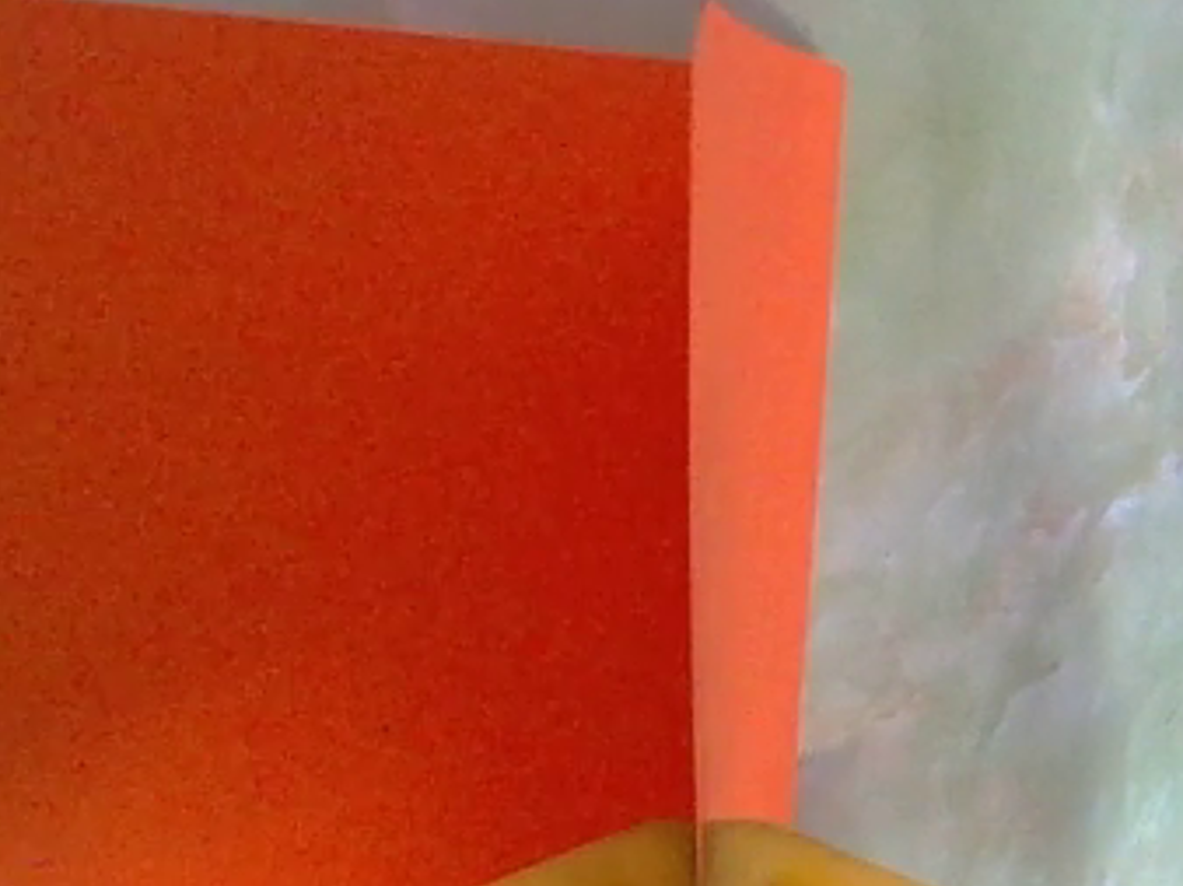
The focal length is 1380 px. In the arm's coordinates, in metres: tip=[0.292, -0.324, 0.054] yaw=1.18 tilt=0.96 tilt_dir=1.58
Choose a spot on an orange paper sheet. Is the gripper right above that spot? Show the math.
Orange paper sheet: at (330, 320)
Where the gripper would land: (339, 668)
Offset right in the image: about 0.000 m
Offset up in the image: about 0.031 m
Image right, in the arm's axes = (cos(yaw), sin(yaw)) = (cos(1.18), sin(1.18)) = (0.381, 0.925)
Image up, in the arm's axes = (-sin(yaw), cos(yaw)) = (-0.925, 0.381)
Move = offset right * image right + offset up * image up = 0.000 * (0.381, 0.925) + 0.031 * (-0.925, 0.381) = (-0.029, 0.012) m
New position = tip + move = (0.292, -0.324) + (-0.029, 0.012) = (0.263, -0.312) m
Length of the move = sqrt((-0.029)^2 + 0.012^2) = 0.031 m
Lined up (within 0.02 m)? 0.031 >= 0.02, so no
